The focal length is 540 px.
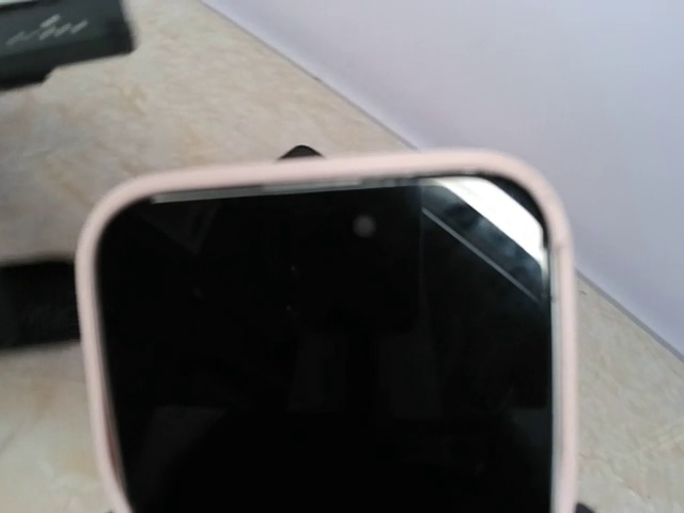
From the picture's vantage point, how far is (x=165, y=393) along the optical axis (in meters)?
0.077

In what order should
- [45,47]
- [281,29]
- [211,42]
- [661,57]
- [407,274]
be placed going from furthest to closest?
[281,29] → [211,42] → [661,57] → [45,47] → [407,274]

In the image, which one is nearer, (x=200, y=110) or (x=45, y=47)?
(x=45, y=47)

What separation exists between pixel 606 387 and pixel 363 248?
491 millimetres

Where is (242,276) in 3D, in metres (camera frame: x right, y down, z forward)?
(-0.013, 0.003, 0.075)

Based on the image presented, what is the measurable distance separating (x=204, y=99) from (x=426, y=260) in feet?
1.551

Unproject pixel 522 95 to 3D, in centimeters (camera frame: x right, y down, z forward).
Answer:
(19.4, -16.9, 54.1)

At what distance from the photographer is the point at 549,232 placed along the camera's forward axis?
0.245 feet

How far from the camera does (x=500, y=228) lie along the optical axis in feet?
0.243

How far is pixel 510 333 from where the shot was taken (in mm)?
75

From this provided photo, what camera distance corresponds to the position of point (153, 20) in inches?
21.90

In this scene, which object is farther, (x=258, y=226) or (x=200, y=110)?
(x=200, y=110)

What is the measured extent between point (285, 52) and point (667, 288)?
0.529 meters

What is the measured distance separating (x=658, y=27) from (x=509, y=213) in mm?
506

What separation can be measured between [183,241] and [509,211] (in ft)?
0.151

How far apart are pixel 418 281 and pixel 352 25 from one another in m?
0.575

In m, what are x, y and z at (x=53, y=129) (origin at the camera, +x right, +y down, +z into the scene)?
(-0.224, -0.101, 0.398)

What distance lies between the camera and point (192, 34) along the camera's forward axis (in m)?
0.569

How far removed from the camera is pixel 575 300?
0.544 m

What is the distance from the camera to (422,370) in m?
0.075

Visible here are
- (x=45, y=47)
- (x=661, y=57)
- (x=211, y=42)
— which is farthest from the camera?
(x=211, y=42)

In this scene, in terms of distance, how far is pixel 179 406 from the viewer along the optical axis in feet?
0.255

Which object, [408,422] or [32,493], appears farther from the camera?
[32,493]
